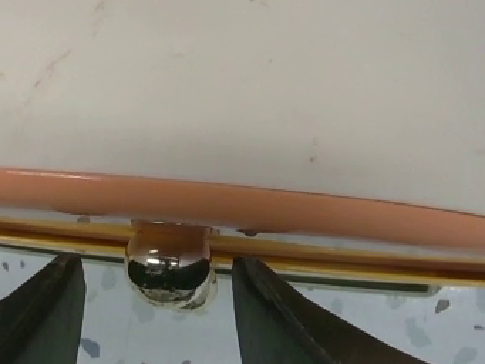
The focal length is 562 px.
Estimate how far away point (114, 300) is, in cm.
36.0
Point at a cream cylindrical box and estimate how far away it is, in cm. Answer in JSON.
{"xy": [219, 4], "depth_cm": 10.8}
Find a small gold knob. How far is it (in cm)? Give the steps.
Pixel: (170, 265)
Edges: (125, 265), (212, 265)
Size in pixels = 212 − 125 = 87 px
Physical size ≈ 2.3 cm
Depth = focal length × physical size ÷ size in pixels = 562 × 2.3 ÷ 87 = 14.9 cm
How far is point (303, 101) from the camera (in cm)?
10.5
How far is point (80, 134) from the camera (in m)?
0.108
